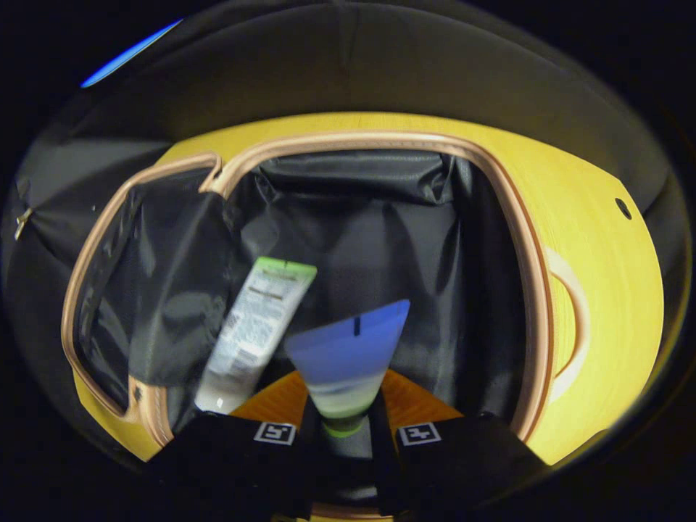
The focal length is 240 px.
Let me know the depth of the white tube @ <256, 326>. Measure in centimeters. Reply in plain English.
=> Along the camera's viewing axis, the white tube @ <256, 326> is 15.2 centimeters out.
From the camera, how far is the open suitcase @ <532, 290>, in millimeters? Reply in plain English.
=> In camera coordinates, the open suitcase @ <532, 290> has a depth of 102 millimeters.
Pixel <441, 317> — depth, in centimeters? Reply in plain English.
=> The range from the camera to pixel <441, 317> is 16.1 centimeters.
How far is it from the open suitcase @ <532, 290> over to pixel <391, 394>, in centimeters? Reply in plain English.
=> The distance of the open suitcase @ <532, 290> from pixel <391, 394> is about 10.2 centimeters.
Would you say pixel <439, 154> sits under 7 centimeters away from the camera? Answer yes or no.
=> No
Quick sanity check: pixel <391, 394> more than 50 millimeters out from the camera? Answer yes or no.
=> Yes
